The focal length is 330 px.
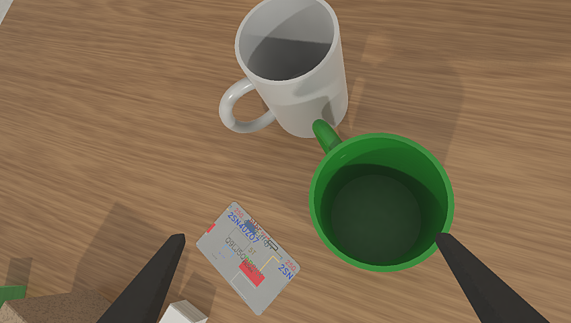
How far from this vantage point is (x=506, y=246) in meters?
0.245

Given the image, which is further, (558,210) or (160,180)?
(160,180)

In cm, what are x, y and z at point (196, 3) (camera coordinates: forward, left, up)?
(38.2, 10.2, 18.3)

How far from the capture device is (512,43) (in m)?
0.284

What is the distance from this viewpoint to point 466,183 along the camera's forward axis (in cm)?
26.3

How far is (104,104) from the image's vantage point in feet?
1.228

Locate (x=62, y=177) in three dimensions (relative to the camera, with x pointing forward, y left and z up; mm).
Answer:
(361, 243, -17)

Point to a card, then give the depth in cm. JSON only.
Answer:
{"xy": [248, 258], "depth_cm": 28.8}

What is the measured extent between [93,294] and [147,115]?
0.182m

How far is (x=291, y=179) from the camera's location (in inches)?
11.75

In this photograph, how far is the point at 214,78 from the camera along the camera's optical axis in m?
0.348

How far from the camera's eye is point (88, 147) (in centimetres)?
36.3

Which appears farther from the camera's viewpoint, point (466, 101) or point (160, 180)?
point (160, 180)

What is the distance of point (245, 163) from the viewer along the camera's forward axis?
12.35 inches

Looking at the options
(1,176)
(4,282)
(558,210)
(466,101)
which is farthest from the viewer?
(1,176)

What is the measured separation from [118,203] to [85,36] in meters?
0.228

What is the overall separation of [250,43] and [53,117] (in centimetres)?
28.7

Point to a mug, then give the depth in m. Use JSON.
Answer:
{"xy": [379, 199], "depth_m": 0.272}

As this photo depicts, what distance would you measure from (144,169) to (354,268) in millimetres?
227
